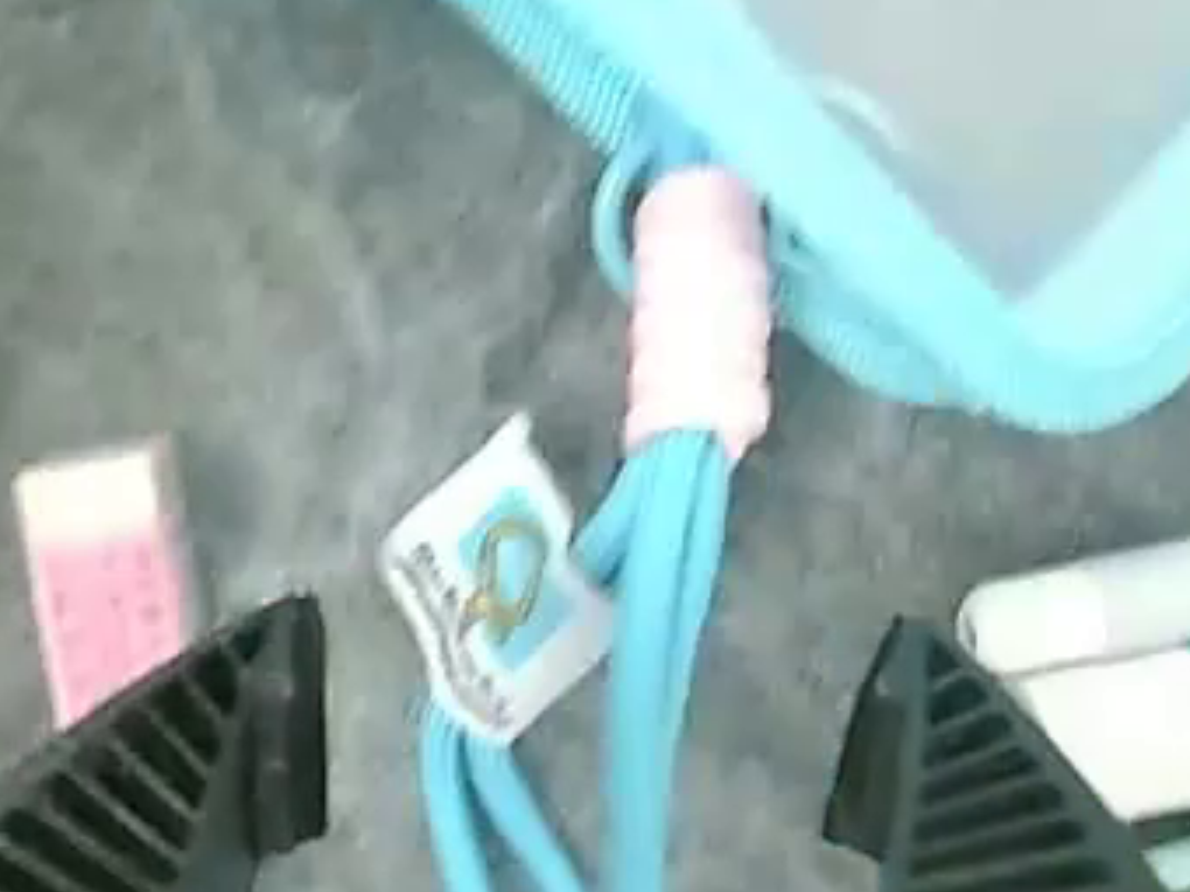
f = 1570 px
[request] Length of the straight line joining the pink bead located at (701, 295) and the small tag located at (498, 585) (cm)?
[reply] Roughly 4.5cm in a straight line.
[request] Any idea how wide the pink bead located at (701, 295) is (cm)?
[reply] I'd put it at 1.6cm.
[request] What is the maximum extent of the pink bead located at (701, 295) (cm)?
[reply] 3.0cm or so.
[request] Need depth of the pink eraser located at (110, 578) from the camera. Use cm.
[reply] Maybe 17.7cm.
